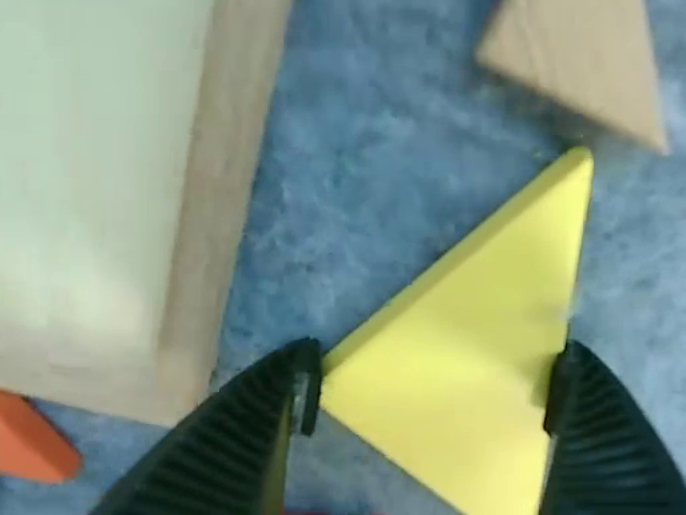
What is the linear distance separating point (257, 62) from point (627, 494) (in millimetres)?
80

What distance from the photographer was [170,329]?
0.114 m

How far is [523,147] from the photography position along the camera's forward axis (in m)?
0.101

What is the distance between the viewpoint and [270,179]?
109 millimetres

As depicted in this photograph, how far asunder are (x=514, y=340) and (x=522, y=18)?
0.181 ft

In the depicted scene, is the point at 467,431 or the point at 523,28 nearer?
the point at 523,28

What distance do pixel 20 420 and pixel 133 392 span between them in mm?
28

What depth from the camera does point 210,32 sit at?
95 mm

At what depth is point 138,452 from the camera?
141 millimetres

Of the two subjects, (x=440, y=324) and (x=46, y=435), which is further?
(x=46, y=435)

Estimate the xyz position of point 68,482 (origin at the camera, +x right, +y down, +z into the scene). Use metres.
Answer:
(-0.064, 0.052, 0.148)

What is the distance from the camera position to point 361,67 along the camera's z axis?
0.098m

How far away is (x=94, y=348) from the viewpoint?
12.2cm

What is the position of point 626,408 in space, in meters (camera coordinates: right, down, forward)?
(0.046, 0.025, 0.096)

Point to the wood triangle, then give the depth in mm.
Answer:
(578, 40), 87 mm

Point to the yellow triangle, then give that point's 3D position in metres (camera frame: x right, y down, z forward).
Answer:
(476, 321), at (0.024, 0.012, 0.107)

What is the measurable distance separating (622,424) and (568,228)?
0.033 meters

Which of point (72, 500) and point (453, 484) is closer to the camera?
point (453, 484)

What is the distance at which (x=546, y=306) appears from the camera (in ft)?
0.345
